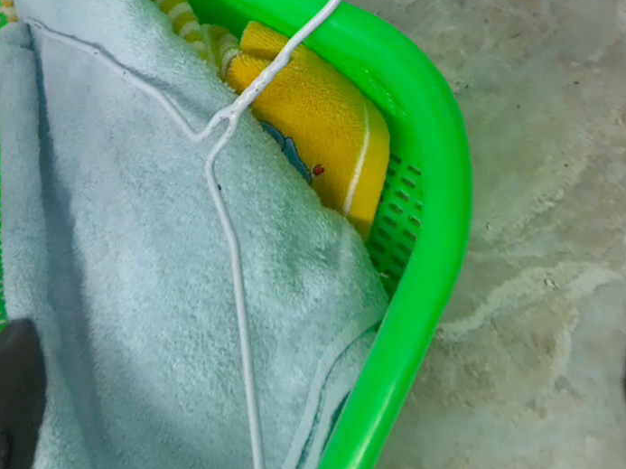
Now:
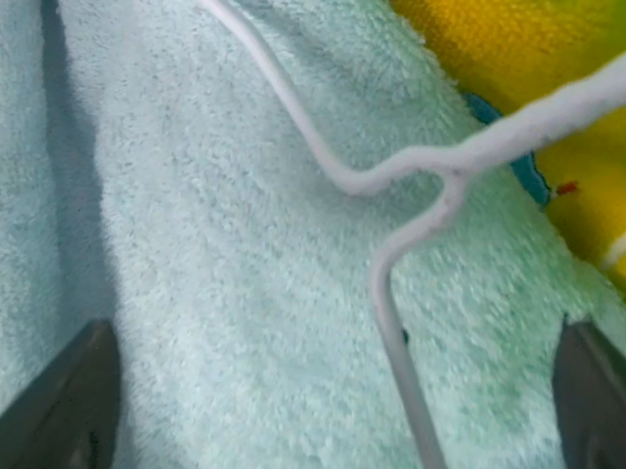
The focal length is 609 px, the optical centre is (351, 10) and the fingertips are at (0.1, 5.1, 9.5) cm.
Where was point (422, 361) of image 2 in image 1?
[242, 244]
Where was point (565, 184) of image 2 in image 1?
[316, 167]
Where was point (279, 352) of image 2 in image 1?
[173, 254]
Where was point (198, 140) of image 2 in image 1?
[133, 157]
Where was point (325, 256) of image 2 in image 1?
[194, 195]
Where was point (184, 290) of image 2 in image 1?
[124, 242]
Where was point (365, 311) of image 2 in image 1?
[213, 219]
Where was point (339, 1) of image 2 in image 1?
[197, 77]
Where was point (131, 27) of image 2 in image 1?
[97, 121]
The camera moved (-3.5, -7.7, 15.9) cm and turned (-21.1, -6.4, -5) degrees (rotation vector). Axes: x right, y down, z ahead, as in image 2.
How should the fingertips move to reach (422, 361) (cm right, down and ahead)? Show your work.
In image 1: (242, 244)
Lens distortion: small
Corrected for the turn = (242, 244) rotated by (21.1, 6.4, 5) degrees = (307, 1)
Shift in y = 1 − 361 = -360 px
Pixels from centre = 1 − 10 = -9 px
Depth = (focal length × move down − pixels from centre × move ahead) / shift = (609 × (-7.7) − (-9) × 15.9) / (-360) = (-4689.3 − (-143.1)) / (-360) = -4546.2 / (-360) = 12.6 cm
Right of the camera ≈ 1.5 cm
Down from the camera ≈ 6.8 cm
From the fingertips = (right, down, depth) − fingertips = (1.5, 6.8, 12.6) − (0.1, 5.1, 9.5) = (1.4, 1.7, 3.1) cm
Between the fingers? no
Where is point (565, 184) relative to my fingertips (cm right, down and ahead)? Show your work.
In image 1: (316, 167)
Lens distortion: small
Corrected for the turn = (316, 167) rotated by (21.1, 6.4, 5) degrees = (381, -61)
Shift in y = -61 − 184 = -245 px
Pixels from centre = -61 − 10 = -71 px
Depth = (focal length × move down − pixels from centre × move ahead) / shift = (609 × (-7.7) − (-71) × 15.9) / (-245) = (-4689.3 − (-1128.9)) / (-245) = -3560.4 / (-245) = 14.5 cm
Right of the camera ≈ 5.1 cm
Down from the camera ≈ 3.9 cm
From the fingertips = (right, down, depth) − fingertips = (5.1, 3.9, 14.5) − (0.1, 5.1, 9.5) = (5.0, -1.2, 5.0) cm
Between the fingers? no
